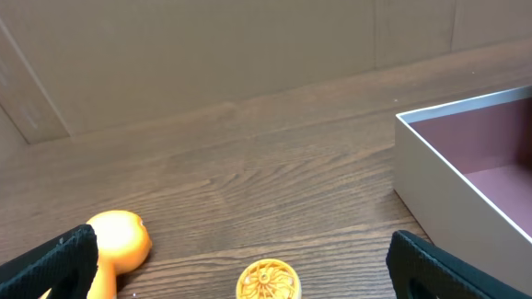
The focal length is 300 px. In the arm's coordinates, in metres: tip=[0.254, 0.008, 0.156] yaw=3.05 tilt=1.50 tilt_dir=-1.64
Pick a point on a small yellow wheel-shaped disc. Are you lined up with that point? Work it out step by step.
Small yellow wheel-shaped disc: pixel (269, 279)
Where the gripper would land if it went straight down: below the image
Offset right in the image ≈ -0.011 m
Offset up in the image ≈ 0.082 m
Image right, in the arm's axes = (cos(yaw), sin(yaw)) = (cos(3.05), sin(3.05)) = (-0.996, 0.091)
Image up, in the arm's axes = (-sin(yaw), cos(yaw)) = (-0.091, -0.996)
Move = offset right * image right + offset up * image up = -0.011 * (-0.996, 0.091) + 0.082 * (-0.091, -0.996) = (0.003, -0.083) m
Goal = tip + move = (0.254, 0.008) + (0.003, -0.083) = (0.257, -0.075) m
Length of the move = sqrt(0.003^2 + (-0.083)^2) = 0.083 m
Lined up (within 0.02 m)? 0.083 >= 0.02, so no
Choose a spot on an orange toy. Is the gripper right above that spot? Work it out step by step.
Orange toy: pixel (124, 243)
Where the gripper would land if it went straight down: below the image
Offset right in the image ≈ -0.143 m
Offset up in the image ≈ 0.124 m
Image right, in the arm's axes = (cos(yaw), sin(yaw)) = (cos(3.05), sin(3.05)) = (-0.996, 0.091)
Image up, in the arm's axes = (-sin(yaw), cos(yaw)) = (-0.091, -0.996)
Move = offset right * image right + offset up * image up = -0.143 * (-0.996, 0.091) + 0.124 * (-0.091, -0.996) = (0.131, -0.137) m
Goal = tip + move = (0.254, 0.008) + (0.131, -0.137) = (0.385, -0.129) m
Length of the move = sqrt(0.131^2 + (-0.137)^2) = 0.190 m
Lined up (within 0.02 m)? 0.190 >= 0.02, so no
